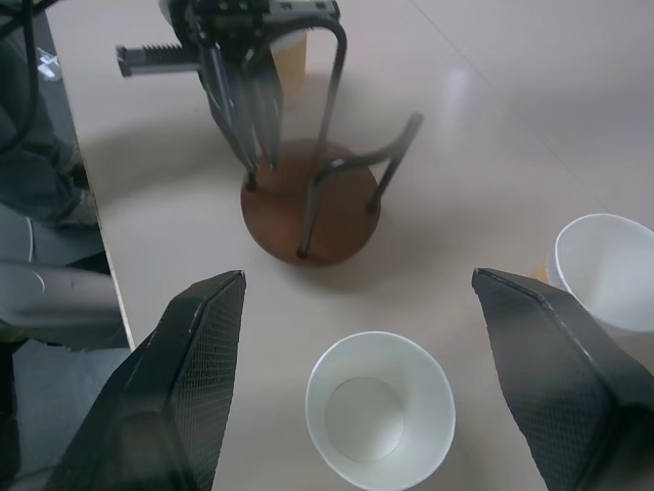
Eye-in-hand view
Which is nearer to us in this shot, point <529, 120> or point <193, 233>? Answer: point <193, 233>
For this image, determine the depth of point <201, 463>. Answer: about 6.7 cm
Distance between point <400, 390> and point <507, 121> please Answer: about 27.9 cm
How far away does point <400, 390> sit from the point where this was shot? Answer: about 26.0 cm
Depth estimate for point <123, 253>, please. Answer: about 32.1 cm
Please tell me the depth of point <283, 299> as seen from the camera. Answer: about 29.8 cm
